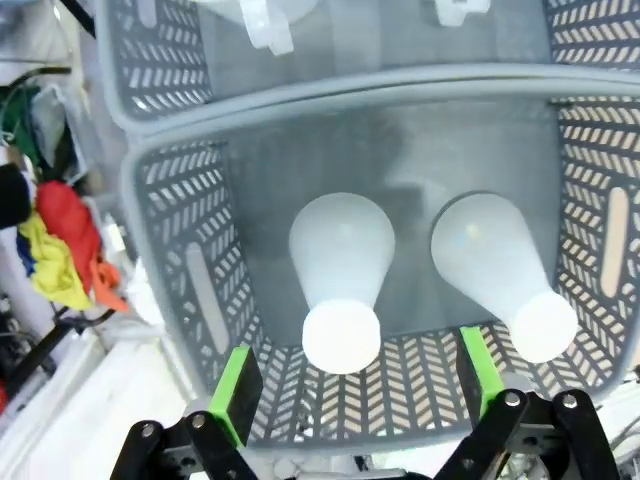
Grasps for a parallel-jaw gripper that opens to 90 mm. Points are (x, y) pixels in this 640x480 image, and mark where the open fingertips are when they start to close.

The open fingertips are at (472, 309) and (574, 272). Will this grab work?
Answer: Yes

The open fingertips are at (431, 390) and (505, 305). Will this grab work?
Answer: No

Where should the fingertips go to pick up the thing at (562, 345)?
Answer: [[484, 350], [557, 252]]

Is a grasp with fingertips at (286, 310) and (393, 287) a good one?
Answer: Yes

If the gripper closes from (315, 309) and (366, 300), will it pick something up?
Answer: No

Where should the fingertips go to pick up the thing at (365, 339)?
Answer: [[276, 315], [407, 292]]

